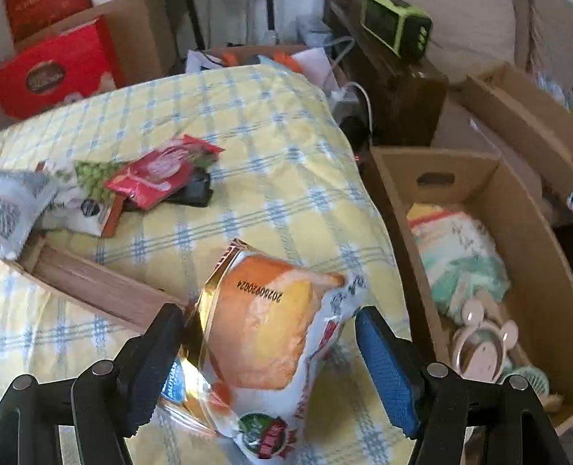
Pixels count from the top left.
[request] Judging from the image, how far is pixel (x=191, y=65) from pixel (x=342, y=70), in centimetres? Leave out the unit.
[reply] 34.1
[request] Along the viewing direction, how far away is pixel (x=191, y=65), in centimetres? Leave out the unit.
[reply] 56.7
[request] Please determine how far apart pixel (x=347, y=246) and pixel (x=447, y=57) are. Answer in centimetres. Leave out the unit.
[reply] 75.5
